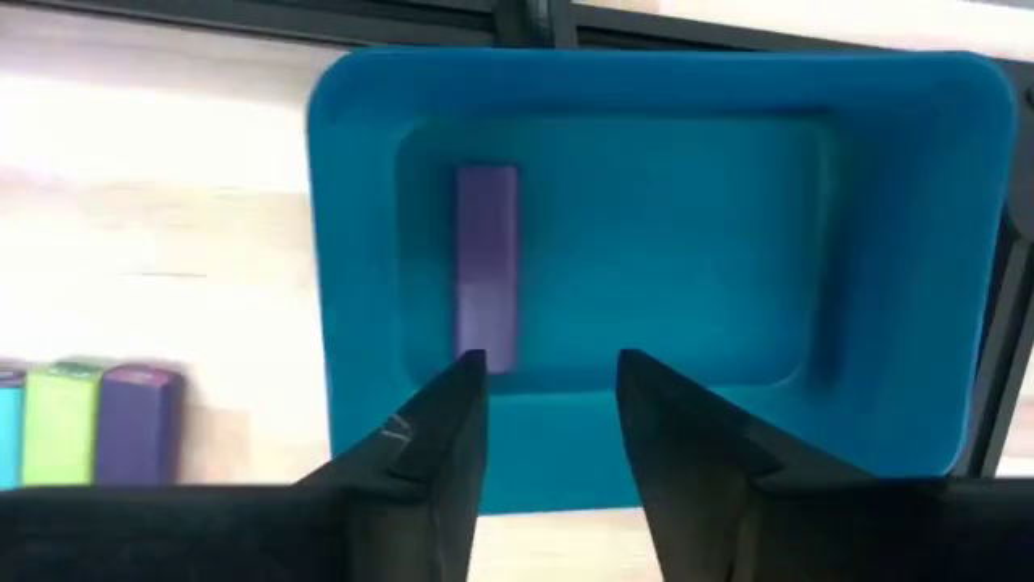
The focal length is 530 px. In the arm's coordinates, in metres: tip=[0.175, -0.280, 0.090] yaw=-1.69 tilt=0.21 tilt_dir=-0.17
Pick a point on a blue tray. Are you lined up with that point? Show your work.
Blue tray: pixel (763, 191)
Spot straight below the gripper: (539, 294)
Gap right in the image ≈ 0.088 m
Gap up in the image ≈ 0.041 m
Image right, in the arm's axes = (cos(yaw), sin(yaw)) = (cos(-1.69), sin(-1.69)) = (-0.119, -0.993)
Image up, in the arm's axes = (-sin(yaw), cos(yaw)) = (0.993, -0.119)
Move = gap right * image right + gap up * image up = 0.088 * (-0.119, -0.993) + 0.041 * (0.993, -0.119) = (0.030, -0.092) m
Target = tip + move = (0.175, -0.280) + (0.030, -0.092) = (0.205, -0.372) m
Length of the move = sqrt(0.030^2 + (-0.092)^2) = 0.097 m
Lined up (within 0.02 m)? 0.097 >= 0.02, so no
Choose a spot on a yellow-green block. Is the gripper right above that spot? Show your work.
Yellow-green block: pixel (62, 385)
Spot straight below the gripper: (539, 294)
Gap right in the image ≈ -0.176 m
Gap up in the image ≈ -0.030 m
Image right, in the arm's axes = (cos(yaw), sin(yaw)) = (cos(-1.69), sin(-1.69)) = (-0.119, -0.993)
Image up, in the arm's axes = (-sin(yaw), cos(yaw)) = (0.993, -0.119)
Move = gap right * image right + gap up * image up = -0.176 * (-0.119, -0.993) + (-0.030) * (0.993, -0.119) = (-0.009, 0.178) m
Target = tip + move = (0.175, -0.280) + (-0.009, 0.178) = (0.166, -0.102) m
Length of the move = sqrt((-0.009)^2 + 0.178^2) = 0.178 m
Lined up (within 0.02 m)? 0.178 >= 0.02, so no
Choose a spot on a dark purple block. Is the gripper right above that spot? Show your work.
Dark purple block: pixel (141, 388)
Spot straight below the gripper: (539, 294)
Gap right in the image ≈ -0.147 m
Gap up in the image ≈ -0.032 m
Image right, in the arm's axes = (cos(yaw), sin(yaw)) = (cos(-1.69), sin(-1.69)) = (-0.119, -0.993)
Image up, in the arm's axes = (-sin(yaw), cos(yaw)) = (0.993, -0.119)
Move = gap right * image right + gap up * image up = -0.147 * (-0.119, -0.993) + (-0.032) * (0.993, -0.119) = (-0.014, 0.150) m
Target = tip + move = (0.175, -0.280) + (-0.014, 0.150) = (0.161, -0.130) m
Length of the move = sqrt((-0.014)^2 + 0.150^2) = 0.151 m
Lined up (within 0.02 m)? 0.151 >= 0.02, so no
